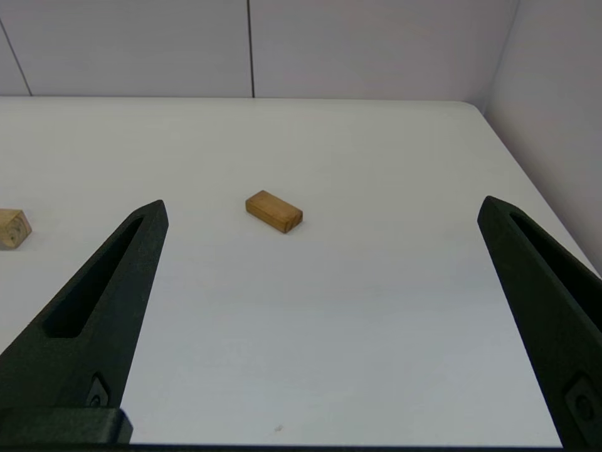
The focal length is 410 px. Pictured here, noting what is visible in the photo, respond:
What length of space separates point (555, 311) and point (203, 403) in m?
0.245

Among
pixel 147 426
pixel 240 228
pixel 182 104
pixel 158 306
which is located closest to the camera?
pixel 147 426

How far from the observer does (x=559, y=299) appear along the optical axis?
0.087 m

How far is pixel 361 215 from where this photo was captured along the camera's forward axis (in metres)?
0.442

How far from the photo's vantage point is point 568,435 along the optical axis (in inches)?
3.27

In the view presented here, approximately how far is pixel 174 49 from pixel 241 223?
35.1cm

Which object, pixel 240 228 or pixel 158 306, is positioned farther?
pixel 240 228

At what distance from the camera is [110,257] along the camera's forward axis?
9.6 cm

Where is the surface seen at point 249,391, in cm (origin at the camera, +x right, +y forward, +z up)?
(-3.7, 28.2, -11.6)

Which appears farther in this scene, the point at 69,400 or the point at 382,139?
the point at 382,139

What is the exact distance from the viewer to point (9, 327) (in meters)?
0.318

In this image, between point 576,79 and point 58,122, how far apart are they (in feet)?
2.299

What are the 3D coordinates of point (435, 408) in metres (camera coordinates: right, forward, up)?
(0.091, 0.276, -0.124)

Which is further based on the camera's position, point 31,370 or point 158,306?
point 158,306

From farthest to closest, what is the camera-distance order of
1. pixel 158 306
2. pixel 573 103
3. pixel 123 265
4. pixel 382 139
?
pixel 382 139, pixel 573 103, pixel 158 306, pixel 123 265

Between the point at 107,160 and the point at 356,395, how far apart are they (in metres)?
0.434

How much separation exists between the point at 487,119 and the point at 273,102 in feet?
1.144

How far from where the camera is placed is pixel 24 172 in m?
0.500

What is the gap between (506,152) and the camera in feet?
1.828

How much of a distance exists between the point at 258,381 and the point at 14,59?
2.166 feet

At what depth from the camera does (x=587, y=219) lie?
43.5 centimetres

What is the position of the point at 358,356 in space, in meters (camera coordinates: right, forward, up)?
(0.043, 0.306, -0.098)

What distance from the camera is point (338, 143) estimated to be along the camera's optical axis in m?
0.570
